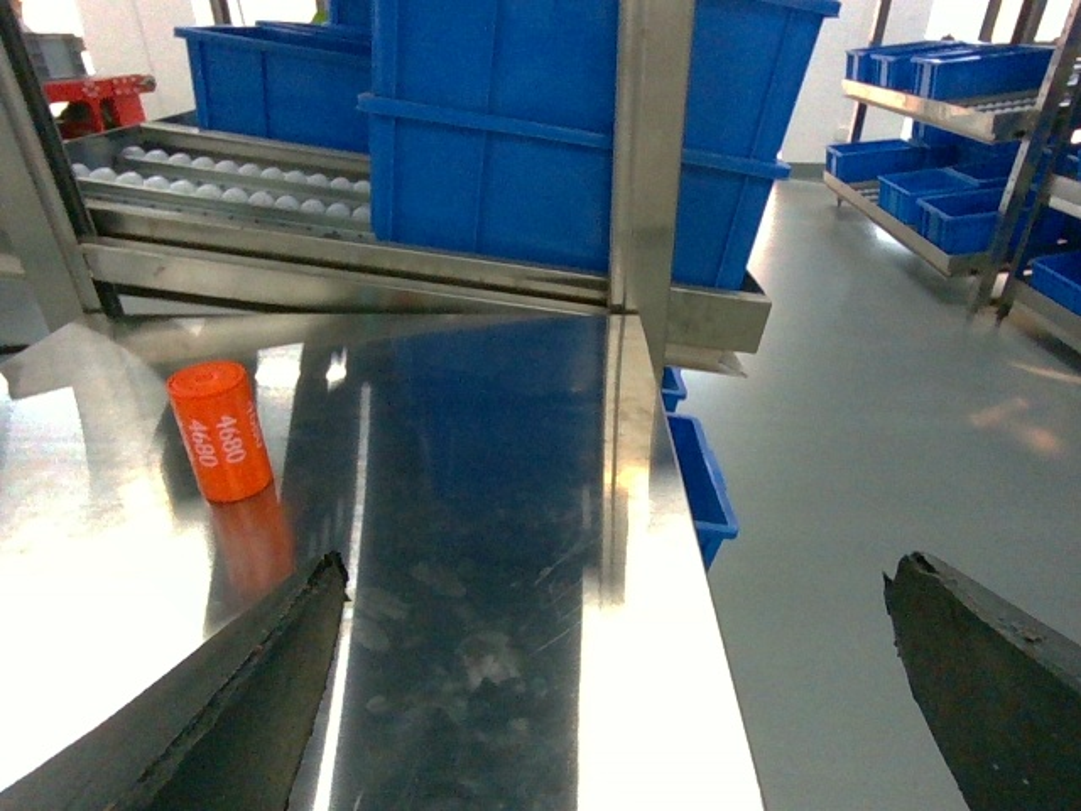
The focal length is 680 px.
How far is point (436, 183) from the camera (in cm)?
77.1
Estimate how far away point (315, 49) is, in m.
1.099
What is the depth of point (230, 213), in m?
0.912
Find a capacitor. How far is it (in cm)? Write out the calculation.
Location: (218, 431)
Edges: (202, 362), (241, 500)
Size in pixels = sqrt((241 - 202)**2 + (500 - 362)**2) = 143 px
True size ~ 9.4 cm
Depth = focal length * true size / size in pixels = 680 * 9.4 / 143 = 44.7 cm
